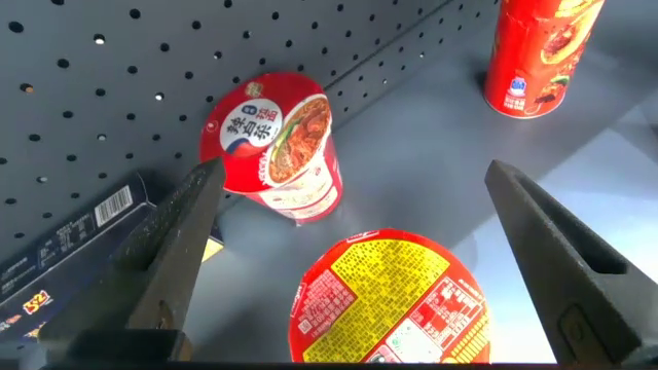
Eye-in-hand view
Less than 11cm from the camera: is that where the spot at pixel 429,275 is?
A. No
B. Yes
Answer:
A
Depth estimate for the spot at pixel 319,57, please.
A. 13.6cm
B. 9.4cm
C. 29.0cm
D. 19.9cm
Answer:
C
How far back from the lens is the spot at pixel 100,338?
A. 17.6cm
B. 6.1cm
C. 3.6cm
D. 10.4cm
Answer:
B
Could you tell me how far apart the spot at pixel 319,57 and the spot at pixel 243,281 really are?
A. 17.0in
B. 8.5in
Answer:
B
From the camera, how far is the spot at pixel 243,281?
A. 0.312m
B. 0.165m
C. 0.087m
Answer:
A
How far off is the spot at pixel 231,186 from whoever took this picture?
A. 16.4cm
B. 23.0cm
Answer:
B
